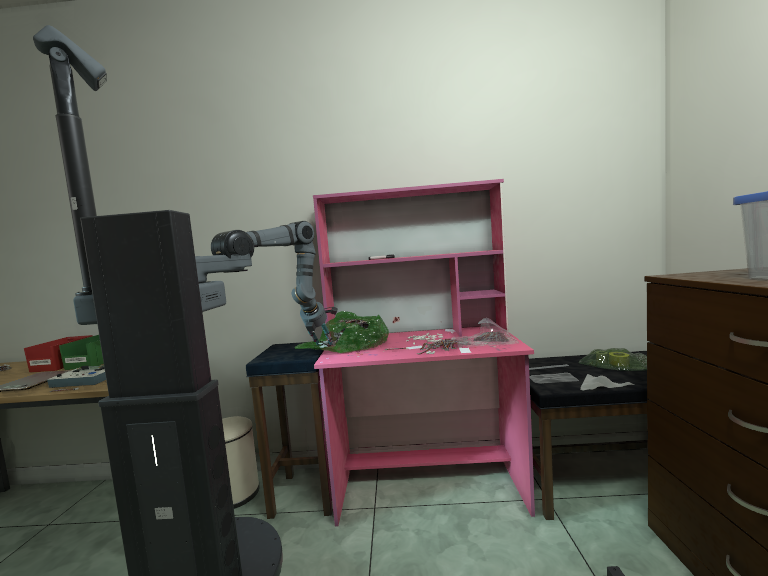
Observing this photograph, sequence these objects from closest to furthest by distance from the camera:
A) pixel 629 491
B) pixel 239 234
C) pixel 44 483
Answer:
pixel 239 234
pixel 629 491
pixel 44 483

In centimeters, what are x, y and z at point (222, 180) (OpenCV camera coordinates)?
(-86.1, -57.3, 188.8)

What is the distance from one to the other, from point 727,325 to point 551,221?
957 millimetres

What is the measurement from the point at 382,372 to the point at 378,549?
2.548ft

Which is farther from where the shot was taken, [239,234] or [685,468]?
[685,468]

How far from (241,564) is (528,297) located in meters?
1.669

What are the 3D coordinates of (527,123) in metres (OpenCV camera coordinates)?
(0.733, -0.841, 1.811)

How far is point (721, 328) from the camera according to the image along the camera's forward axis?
104.2 cm

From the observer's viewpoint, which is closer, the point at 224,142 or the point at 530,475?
the point at 530,475

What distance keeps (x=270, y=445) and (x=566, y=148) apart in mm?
2277

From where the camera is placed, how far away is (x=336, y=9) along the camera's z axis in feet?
5.854

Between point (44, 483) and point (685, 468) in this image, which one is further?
point (44, 483)

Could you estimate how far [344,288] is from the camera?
6.293 ft

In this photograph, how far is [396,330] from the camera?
193.3cm

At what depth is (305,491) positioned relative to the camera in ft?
5.984

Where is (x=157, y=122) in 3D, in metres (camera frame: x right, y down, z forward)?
(-1.195, -0.873, 1.868)

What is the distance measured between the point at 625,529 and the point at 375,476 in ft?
3.691

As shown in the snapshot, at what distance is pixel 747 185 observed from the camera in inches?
55.21

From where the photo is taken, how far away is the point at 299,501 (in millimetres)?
1752

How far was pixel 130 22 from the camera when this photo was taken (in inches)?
71.73

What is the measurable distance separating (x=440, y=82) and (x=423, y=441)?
1.924m

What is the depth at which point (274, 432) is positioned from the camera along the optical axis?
2.023 metres

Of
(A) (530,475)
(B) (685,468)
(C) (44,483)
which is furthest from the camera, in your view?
(C) (44,483)
